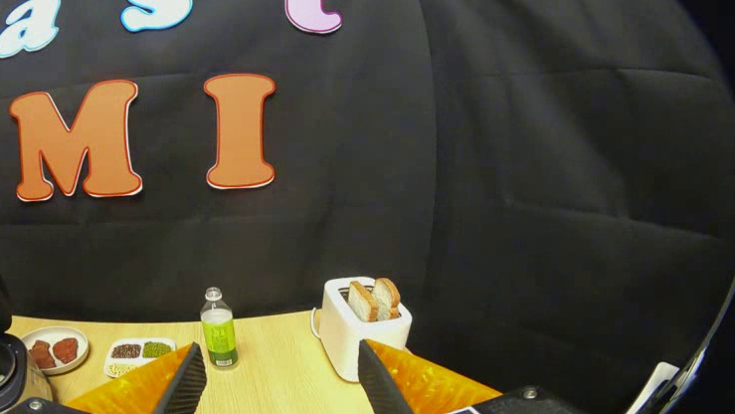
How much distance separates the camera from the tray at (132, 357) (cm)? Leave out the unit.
44.9
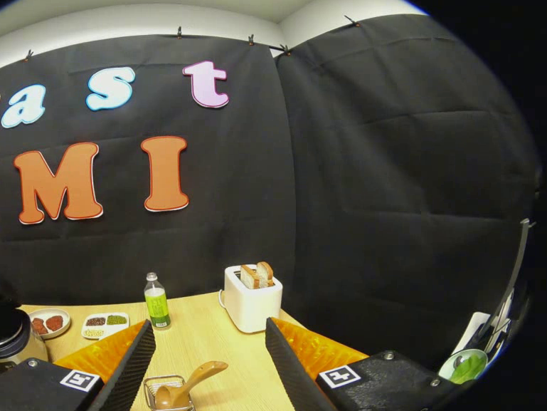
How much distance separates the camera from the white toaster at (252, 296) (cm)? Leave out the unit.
49.8
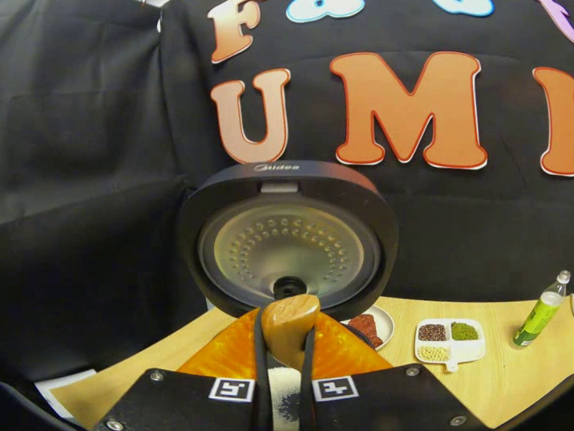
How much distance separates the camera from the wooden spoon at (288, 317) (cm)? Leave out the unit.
11.5
